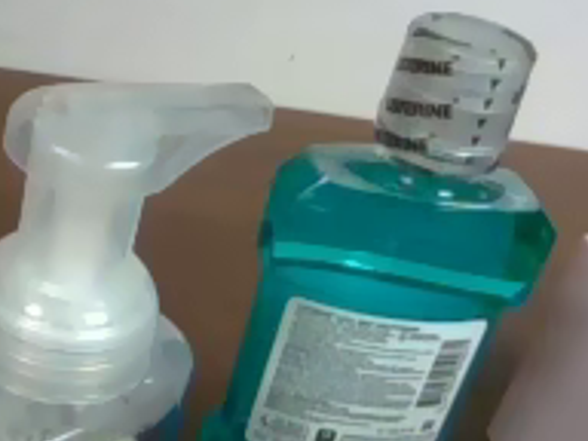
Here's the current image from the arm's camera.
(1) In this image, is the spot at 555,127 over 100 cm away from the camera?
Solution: nope
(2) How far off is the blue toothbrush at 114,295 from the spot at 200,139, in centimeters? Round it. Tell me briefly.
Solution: I don't see the blue toothbrush anywhere in the frame.
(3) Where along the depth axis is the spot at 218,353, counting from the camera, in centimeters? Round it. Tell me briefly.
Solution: Estimated at 41 cm.
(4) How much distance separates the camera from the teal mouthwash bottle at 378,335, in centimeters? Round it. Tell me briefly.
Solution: Estimated at 29 cm.
